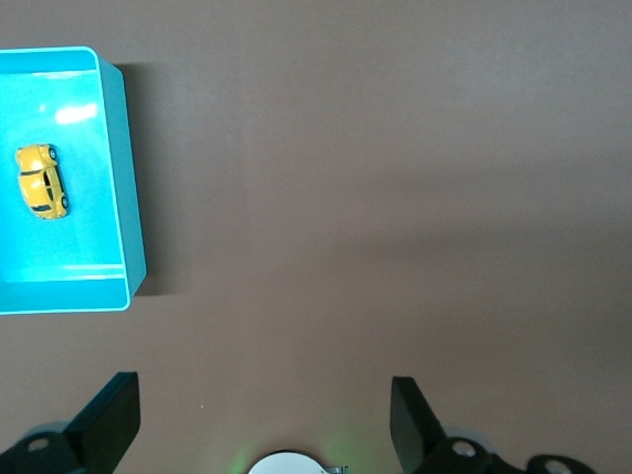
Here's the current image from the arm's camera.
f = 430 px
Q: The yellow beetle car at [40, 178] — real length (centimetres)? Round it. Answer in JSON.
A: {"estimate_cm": 10}
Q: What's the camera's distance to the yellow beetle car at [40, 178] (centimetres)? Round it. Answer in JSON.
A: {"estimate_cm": 58}
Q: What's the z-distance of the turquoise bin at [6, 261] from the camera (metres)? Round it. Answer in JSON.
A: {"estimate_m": 0.64}
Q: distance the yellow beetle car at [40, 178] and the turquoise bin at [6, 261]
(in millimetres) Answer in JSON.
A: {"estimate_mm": 161}
